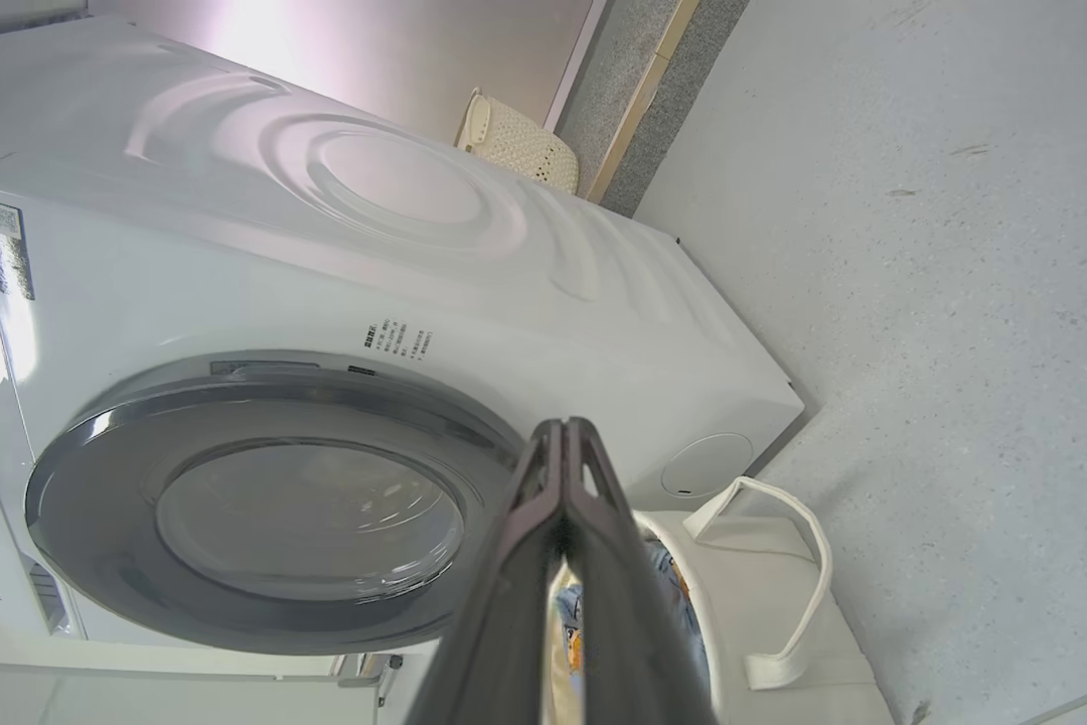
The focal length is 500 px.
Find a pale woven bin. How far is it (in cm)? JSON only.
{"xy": [502, 137], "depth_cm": 95.2}
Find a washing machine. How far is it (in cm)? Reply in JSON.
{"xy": [274, 313], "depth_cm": 35.8}
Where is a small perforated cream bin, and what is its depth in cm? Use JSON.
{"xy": [789, 666], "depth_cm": 32.7}
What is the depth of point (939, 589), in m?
0.416
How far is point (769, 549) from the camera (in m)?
0.463
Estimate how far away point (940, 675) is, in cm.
39.9
